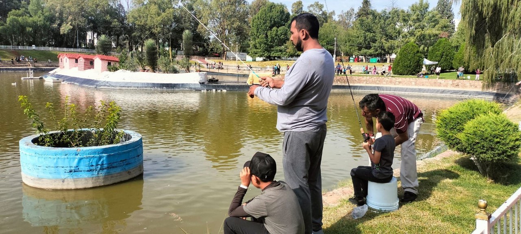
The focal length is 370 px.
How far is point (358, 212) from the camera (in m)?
4.219
